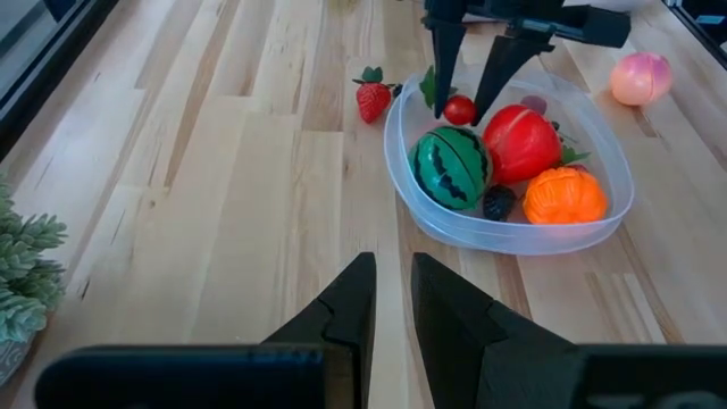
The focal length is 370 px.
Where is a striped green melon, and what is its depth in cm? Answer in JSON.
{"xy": [450, 163], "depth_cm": 23.9}
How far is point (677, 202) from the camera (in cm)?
31.0
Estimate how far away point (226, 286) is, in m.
0.25
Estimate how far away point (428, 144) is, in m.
0.25
